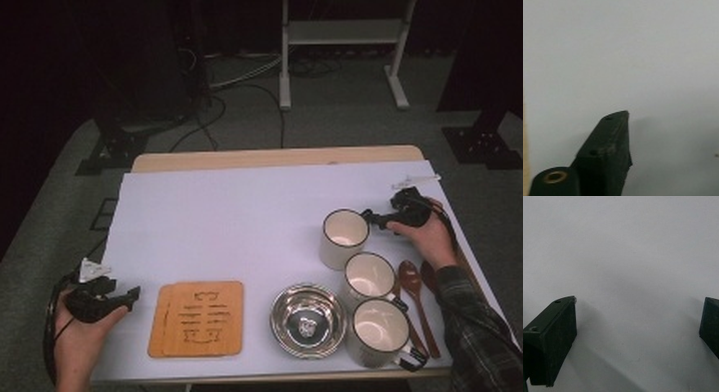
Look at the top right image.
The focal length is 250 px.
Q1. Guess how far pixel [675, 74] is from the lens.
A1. 14.0 cm

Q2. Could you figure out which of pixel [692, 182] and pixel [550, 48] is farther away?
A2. pixel [550, 48]

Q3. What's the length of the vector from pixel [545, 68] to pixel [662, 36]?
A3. 7.1 cm

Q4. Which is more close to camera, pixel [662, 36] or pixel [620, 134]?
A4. pixel [620, 134]

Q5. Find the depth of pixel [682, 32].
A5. 15.4 cm

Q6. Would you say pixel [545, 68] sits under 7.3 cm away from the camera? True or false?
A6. false

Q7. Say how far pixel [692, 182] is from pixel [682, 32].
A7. 9.1 cm

